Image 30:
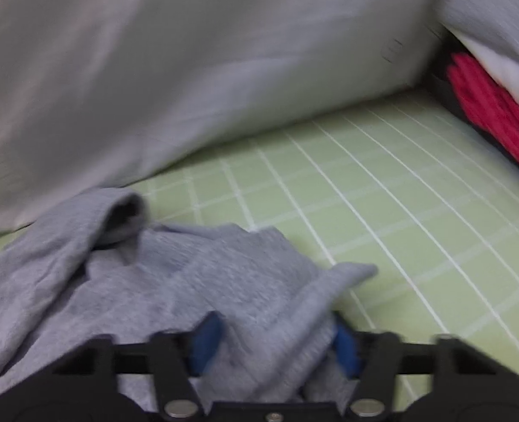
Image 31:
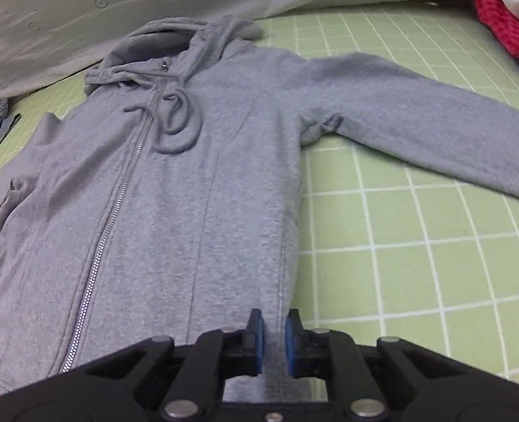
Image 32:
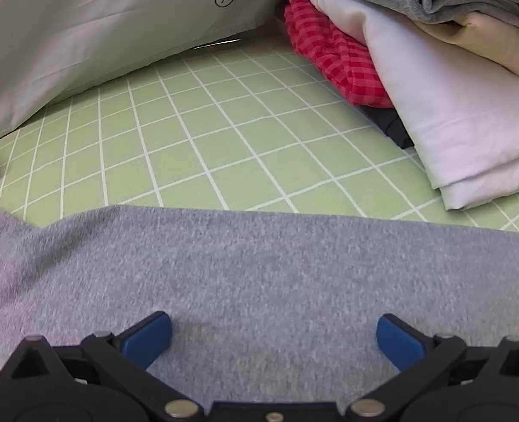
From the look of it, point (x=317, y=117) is 26.8cm from the camera.
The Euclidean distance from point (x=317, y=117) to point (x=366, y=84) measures 5.6cm.
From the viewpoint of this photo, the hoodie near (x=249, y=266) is 16.6cm away.
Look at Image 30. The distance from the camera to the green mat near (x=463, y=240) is 19.7cm.
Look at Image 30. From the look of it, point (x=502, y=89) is 23.4cm from the camera.
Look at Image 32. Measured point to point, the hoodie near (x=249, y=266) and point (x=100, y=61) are 29.6cm apart.
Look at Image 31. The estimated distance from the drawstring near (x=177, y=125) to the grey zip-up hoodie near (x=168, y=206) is 10.8cm.
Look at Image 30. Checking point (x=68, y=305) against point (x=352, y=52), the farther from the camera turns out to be point (x=352, y=52).
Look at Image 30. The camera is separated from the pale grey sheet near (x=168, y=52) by 24.7cm.
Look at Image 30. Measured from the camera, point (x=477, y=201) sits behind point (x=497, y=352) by 9.0cm.
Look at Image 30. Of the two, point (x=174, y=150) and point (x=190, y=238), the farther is point (x=174, y=150).
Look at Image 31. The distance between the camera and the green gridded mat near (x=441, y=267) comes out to 17.2cm.
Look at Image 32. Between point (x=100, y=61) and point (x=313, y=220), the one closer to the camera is point (x=313, y=220).
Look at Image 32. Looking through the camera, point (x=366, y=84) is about 22.6cm away.
